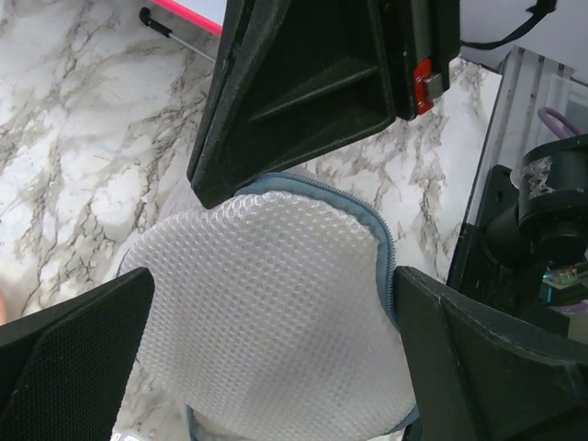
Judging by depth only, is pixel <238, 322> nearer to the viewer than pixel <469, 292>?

yes

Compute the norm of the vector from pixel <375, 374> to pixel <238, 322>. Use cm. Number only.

6.1

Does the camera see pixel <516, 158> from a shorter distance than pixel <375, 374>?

no

